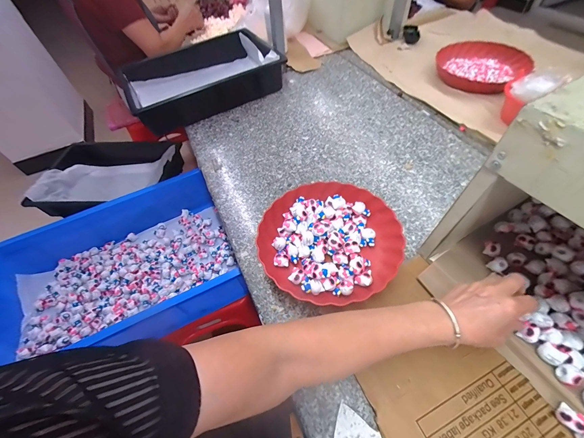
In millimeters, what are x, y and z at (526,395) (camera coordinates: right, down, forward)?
(300, 225, 340)

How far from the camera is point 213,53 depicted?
0.921 metres

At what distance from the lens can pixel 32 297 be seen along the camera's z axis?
0.745m

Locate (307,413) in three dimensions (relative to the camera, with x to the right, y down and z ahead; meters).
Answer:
(0.020, 0.259, 0.354)

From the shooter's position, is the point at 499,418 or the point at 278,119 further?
the point at 278,119

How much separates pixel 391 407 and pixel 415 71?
2.855 feet

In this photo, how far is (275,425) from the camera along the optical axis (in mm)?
436

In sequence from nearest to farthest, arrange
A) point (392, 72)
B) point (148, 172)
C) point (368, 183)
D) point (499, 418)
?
point (499, 418)
point (368, 183)
point (392, 72)
point (148, 172)

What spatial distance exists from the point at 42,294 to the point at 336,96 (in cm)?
101.8

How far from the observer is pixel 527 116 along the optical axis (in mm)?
241

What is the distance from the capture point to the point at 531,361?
35.3 centimetres

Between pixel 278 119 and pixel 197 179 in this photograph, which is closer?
pixel 278 119

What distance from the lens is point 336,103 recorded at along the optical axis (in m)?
0.771

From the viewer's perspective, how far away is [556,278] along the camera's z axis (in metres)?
0.391

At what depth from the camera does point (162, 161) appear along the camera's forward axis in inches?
38.74

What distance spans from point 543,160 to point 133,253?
0.922m

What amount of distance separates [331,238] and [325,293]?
0.096m

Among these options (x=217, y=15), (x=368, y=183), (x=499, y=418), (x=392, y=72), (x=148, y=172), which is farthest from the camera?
(x=217, y=15)

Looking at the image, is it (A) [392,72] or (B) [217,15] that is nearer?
(A) [392,72]

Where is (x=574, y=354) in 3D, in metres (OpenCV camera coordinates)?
(0.359, 0.172, 0.339)

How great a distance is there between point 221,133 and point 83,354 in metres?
0.639

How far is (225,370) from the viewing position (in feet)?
0.802

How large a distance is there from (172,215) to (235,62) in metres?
0.602
